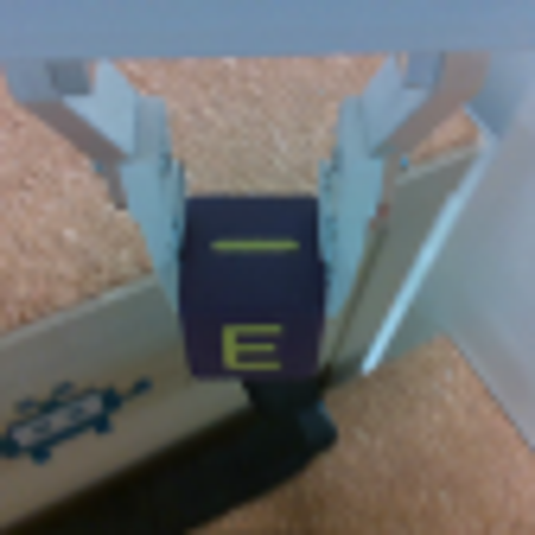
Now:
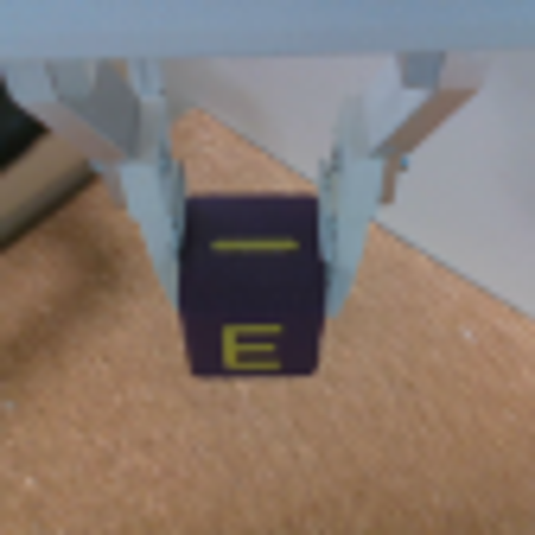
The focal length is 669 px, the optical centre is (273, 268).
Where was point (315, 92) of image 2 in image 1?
out of view
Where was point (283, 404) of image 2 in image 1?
out of view
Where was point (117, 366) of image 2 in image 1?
out of view
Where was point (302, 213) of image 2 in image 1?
moved
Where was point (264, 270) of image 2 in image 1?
moved
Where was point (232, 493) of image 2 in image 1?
out of view
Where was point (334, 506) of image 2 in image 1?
out of view
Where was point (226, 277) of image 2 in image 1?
moved
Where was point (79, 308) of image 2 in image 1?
out of view
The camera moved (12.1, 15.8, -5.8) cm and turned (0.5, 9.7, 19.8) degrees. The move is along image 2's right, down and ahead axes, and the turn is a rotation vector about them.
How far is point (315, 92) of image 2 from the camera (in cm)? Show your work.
Match in image 1: out of view, so can't triangulate
Estimated depth ≈ 45.5 cm
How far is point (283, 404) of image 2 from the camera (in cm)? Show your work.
Match in image 1: out of view, so can't triangulate
Estimated depth ≈ 42.6 cm
